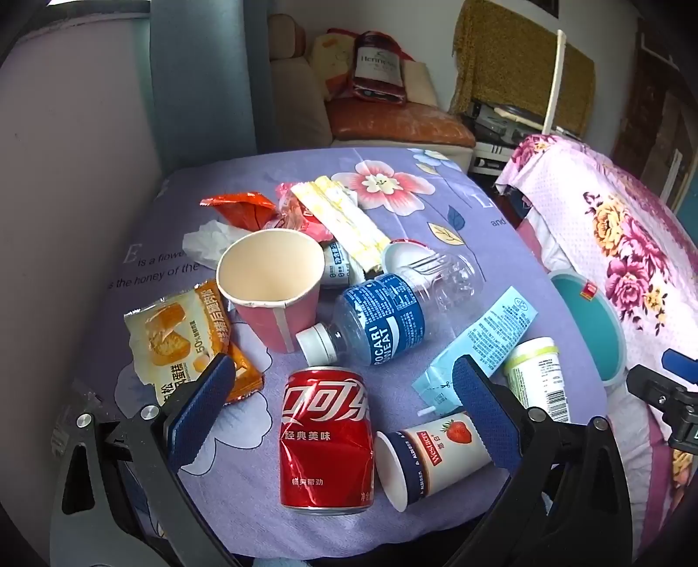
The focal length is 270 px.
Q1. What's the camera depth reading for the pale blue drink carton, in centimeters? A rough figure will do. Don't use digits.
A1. Eighteen centimetres

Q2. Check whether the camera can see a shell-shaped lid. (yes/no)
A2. No

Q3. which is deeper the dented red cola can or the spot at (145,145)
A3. The spot at (145,145)

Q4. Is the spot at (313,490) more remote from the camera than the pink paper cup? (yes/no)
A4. No

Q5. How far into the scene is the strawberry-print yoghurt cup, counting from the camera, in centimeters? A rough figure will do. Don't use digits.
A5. Twelve centimetres

